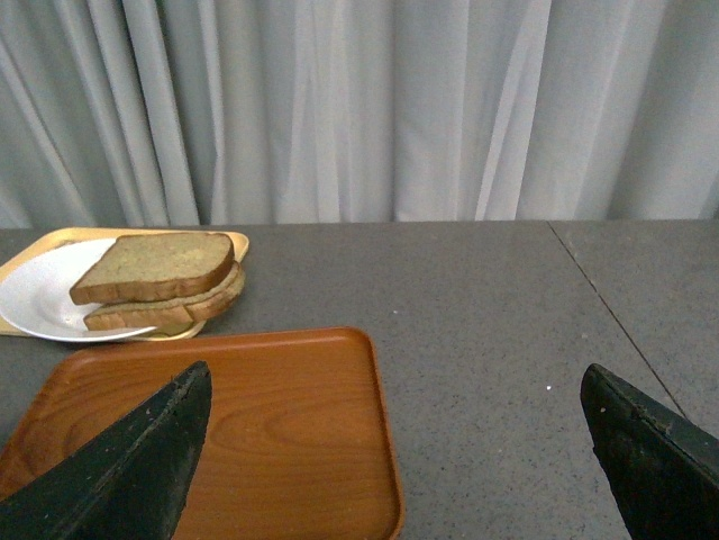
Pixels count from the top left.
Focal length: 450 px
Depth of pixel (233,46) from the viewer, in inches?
Around 21.9in.

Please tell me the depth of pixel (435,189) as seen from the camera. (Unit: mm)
I'd say 644mm.

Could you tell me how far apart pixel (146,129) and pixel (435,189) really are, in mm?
Estimated: 411mm.

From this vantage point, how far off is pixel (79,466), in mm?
Roughly 67mm from the viewpoint.

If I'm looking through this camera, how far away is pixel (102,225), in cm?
It's roughly 70.4cm from the lens.

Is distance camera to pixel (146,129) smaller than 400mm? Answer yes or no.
no

